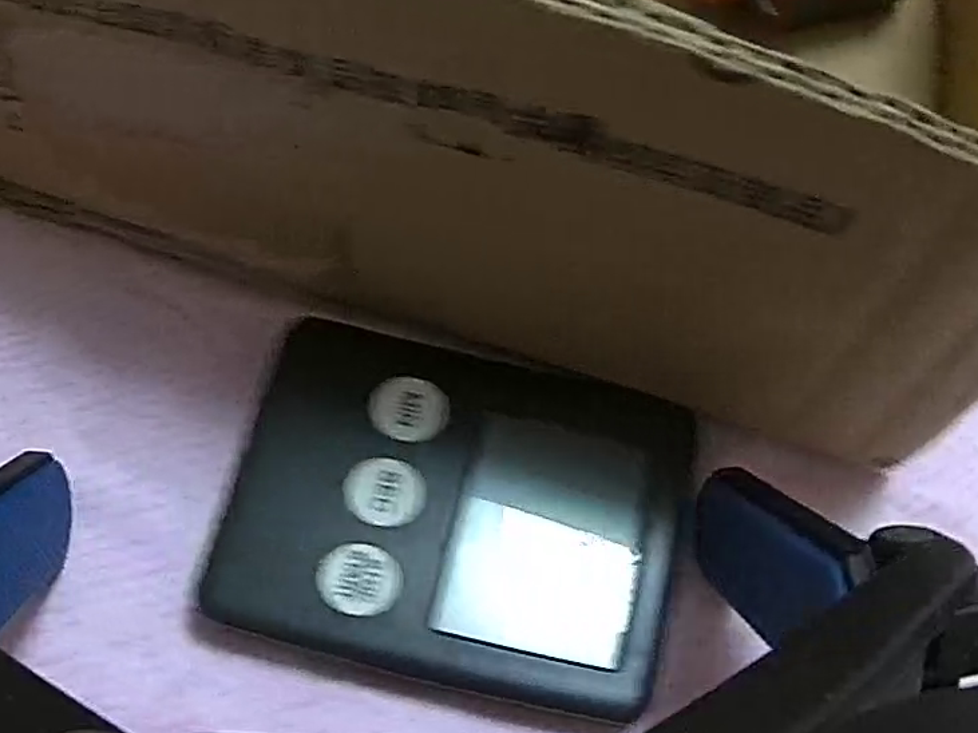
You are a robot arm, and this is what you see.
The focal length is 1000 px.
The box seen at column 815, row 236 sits 11 cm from the camera.
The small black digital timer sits 14 cm from the camera.
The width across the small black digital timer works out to 7 cm.
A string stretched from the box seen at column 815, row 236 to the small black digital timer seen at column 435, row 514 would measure 7 cm.
